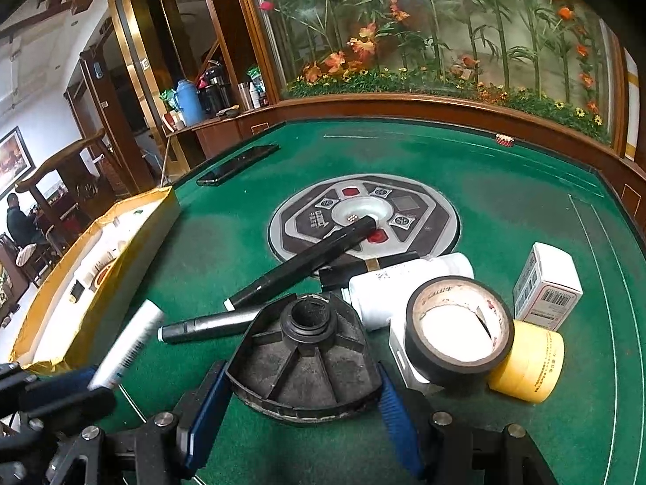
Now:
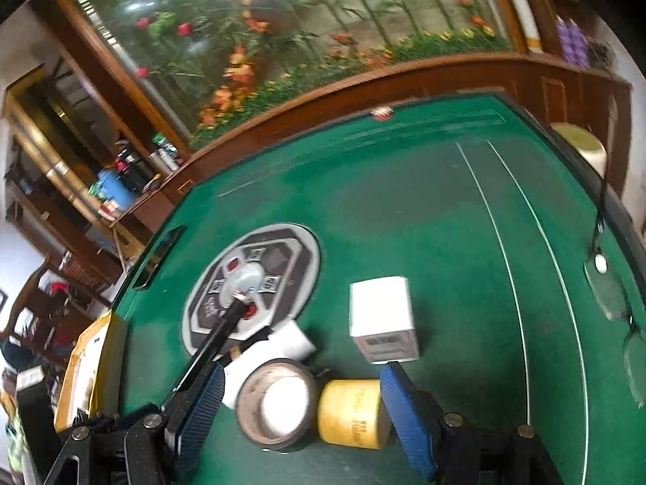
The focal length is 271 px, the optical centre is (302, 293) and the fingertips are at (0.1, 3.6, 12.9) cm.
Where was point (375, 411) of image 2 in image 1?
[561, 359]
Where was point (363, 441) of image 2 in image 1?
[540, 390]
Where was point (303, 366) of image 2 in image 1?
[495, 295]
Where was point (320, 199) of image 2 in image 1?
[450, 176]
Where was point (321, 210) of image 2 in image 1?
[452, 184]
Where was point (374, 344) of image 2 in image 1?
[546, 300]
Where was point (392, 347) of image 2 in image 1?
[550, 311]
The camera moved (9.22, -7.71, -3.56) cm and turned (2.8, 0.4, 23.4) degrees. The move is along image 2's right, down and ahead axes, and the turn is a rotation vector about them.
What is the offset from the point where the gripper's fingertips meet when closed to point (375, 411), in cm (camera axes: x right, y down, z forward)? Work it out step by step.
Match in image 1: (561, 359)
Lens distortion: too large to triangulate
Depth by eye ≈ 11.8 cm
Right of the camera ≈ 3.5 cm
Down from the camera ≈ 5.7 cm
From the fingertips = (right, down, depth) - fingertips = (3.5, 5.7, 11.8) - (0.1, 3.6, 12.9) = (3.4, 2.1, -1.1) cm
Would the fingertips close on that exact spot? maybe
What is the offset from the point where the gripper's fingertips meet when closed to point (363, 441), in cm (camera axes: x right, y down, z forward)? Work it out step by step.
Match in image 1: (540, 390)
Lens distortion: too large to triangulate
Depth by eye ≈ 11.9 cm
Right of the camera ≈ 3.1 cm
Down from the camera ≈ 7.4 cm
From the fingertips = (right, down, depth) - fingertips = (3.1, 7.4, 11.9) - (0.1, 3.6, 12.9) = (3.0, 3.8, -1.0) cm
Would the fingertips close on that exact spot? no
